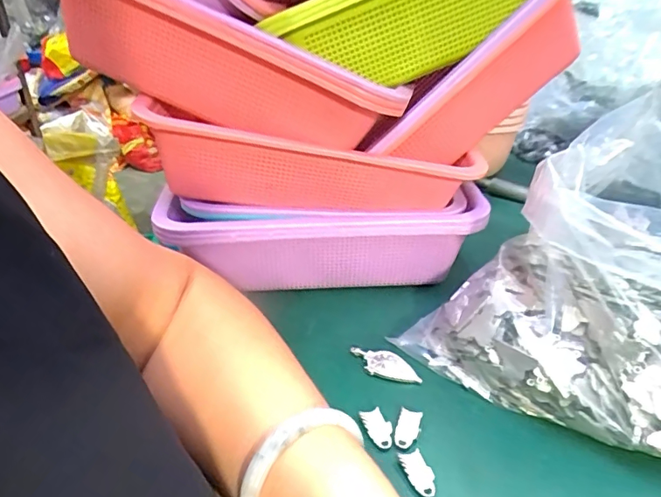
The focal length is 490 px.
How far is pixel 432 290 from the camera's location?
19.42 inches

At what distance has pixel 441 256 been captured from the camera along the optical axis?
453mm

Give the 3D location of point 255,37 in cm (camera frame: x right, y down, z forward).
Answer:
(-5.2, -14.7, 34.1)

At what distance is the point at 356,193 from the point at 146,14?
212 mm

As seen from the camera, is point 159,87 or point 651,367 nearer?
point 651,367

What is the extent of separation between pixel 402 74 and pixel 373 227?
0.126 meters

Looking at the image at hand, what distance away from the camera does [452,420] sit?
0.345 m

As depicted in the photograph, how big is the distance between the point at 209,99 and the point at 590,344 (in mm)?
334

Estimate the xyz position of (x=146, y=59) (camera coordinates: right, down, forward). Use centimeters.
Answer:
(-14.4, -14.8, 38.4)

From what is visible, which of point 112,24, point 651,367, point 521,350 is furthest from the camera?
point 112,24

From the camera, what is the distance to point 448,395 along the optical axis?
0.369 meters

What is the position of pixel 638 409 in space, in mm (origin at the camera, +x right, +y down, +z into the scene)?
(187, 98, 299)

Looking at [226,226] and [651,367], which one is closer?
[651,367]

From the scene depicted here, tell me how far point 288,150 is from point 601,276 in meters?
0.243

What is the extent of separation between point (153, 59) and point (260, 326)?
0.771 feet

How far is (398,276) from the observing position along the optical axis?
0.475 metres

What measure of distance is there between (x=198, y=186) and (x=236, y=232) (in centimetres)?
5.6

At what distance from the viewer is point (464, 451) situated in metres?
0.323

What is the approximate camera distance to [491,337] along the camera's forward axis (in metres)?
0.357

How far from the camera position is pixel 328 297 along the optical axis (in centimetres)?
47.8

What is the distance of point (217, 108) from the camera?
0.398 metres

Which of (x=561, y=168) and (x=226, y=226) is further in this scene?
(x=226, y=226)

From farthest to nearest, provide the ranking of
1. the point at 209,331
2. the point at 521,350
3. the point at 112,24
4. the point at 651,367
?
the point at 112,24, the point at 521,350, the point at 651,367, the point at 209,331
